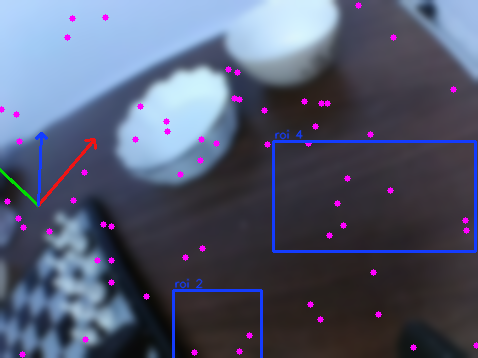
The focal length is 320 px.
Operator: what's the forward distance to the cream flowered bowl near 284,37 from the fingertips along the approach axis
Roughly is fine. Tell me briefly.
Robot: It's 305 mm.
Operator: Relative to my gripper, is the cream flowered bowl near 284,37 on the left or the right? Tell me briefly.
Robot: I'm going with right.
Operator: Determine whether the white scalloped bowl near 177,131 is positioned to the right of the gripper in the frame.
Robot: no
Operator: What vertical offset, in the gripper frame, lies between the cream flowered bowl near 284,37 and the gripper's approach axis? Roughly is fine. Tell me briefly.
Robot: Move 95 mm up.
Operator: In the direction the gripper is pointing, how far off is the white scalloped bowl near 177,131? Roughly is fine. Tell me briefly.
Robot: Roughly 265 mm.
